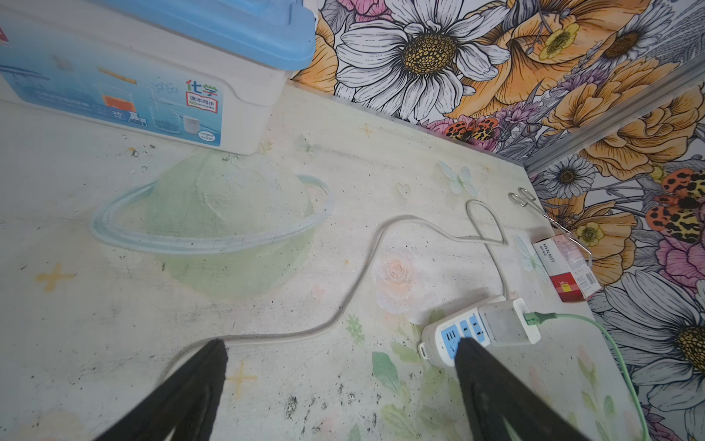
Prompt: Out of the point at [71, 396] and the point at [213, 108], which one is the farther away? Format: JSON
Response: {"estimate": "point at [213, 108]"}

Prompt: Between the point at [213, 108] and the point at [529, 262], what's the distance (millimeters)? A rough figure will do. Format: JSON
Response: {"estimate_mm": 672}

Prompt: What distance is the point at [621, 380] from the camera at (millimeters)? A rough figure will do. Format: JSON
Response: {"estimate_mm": 572}

Prompt: Depth estimate for the point at [562, 152], please. I need it in millimeters. A rough figure will do. Format: JSON
Response: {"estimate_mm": 784}

